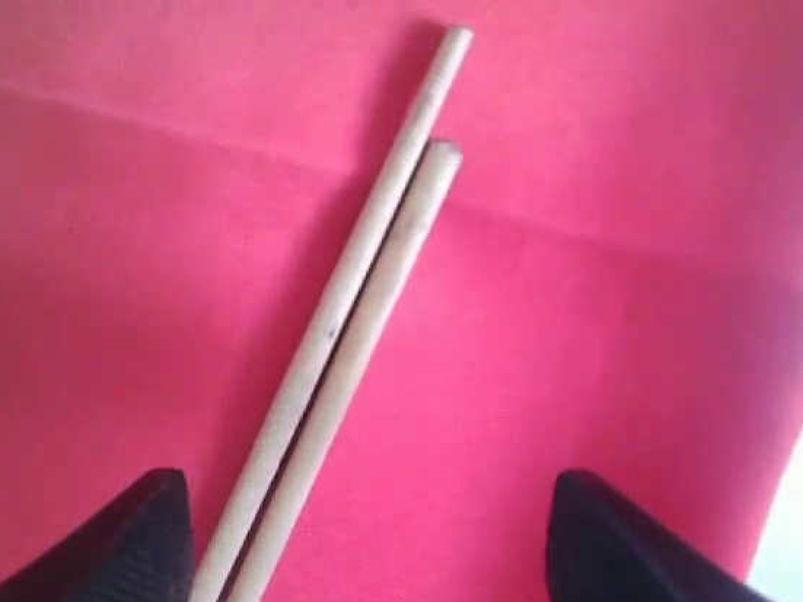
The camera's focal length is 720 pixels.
Operator: The red cloth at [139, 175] is the target. How far do I shift sideways and vertically to align?
Robot: left: 0.044 metres and up: 0.052 metres
Operator: Find the distance between the red cloth and the camera.
Robot: ~0.136 metres
